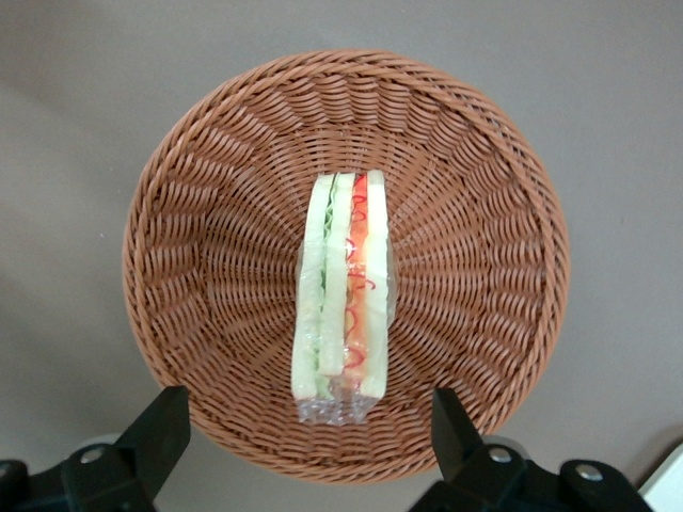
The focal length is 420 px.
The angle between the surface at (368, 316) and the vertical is 49 degrees.
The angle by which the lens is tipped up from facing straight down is 10 degrees.
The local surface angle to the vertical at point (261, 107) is 27 degrees.
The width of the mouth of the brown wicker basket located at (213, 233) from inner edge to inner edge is 27 centimetres.
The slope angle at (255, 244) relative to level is 3 degrees.
